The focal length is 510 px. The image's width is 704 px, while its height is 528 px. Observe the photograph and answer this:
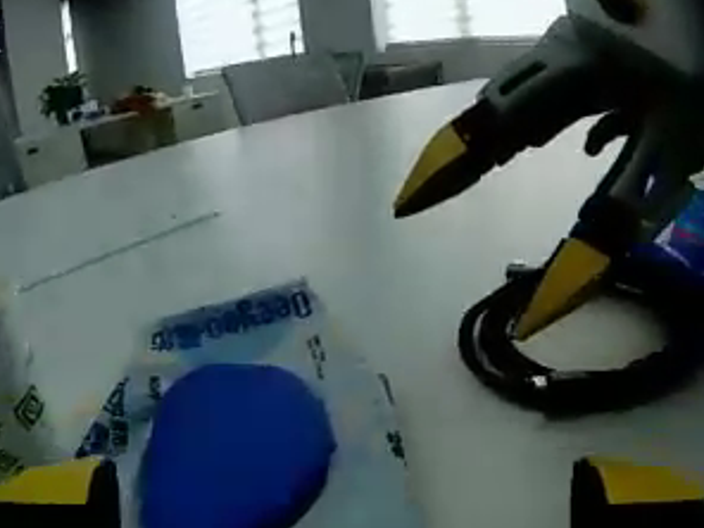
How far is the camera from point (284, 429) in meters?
0.18

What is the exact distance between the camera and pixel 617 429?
176 mm

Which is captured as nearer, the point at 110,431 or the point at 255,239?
the point at 110,431

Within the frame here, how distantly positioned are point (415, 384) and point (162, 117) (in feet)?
10.93

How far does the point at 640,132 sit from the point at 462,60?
2.52m

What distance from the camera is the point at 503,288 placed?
0.28 metres

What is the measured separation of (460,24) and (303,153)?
208.7 cm

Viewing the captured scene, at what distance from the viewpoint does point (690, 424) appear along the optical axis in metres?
0.17

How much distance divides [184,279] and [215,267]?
27 millimetres

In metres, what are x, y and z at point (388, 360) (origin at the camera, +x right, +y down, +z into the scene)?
(0.018, 0.048, 0.248)

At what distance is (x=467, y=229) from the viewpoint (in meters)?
0.39

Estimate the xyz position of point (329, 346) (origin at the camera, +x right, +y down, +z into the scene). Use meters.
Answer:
(-0.011, 0.039, 0.235)

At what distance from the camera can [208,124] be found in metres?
3.30

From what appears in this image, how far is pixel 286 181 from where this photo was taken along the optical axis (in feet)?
2.01

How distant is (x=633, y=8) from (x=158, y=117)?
3.40m

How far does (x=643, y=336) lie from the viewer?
0.743 ft

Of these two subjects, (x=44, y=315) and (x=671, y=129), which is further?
(x=44, y=315)

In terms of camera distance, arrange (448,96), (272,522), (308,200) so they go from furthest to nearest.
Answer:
(448,96) → (308,200) → (272,522)

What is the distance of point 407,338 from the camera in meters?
0.26

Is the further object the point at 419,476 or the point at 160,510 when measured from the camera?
the point at 419,476

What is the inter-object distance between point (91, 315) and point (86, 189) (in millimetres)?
517

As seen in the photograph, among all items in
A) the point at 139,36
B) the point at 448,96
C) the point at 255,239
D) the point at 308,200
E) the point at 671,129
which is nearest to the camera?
the point at 671,129

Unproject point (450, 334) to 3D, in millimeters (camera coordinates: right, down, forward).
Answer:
(52, 37, 261)
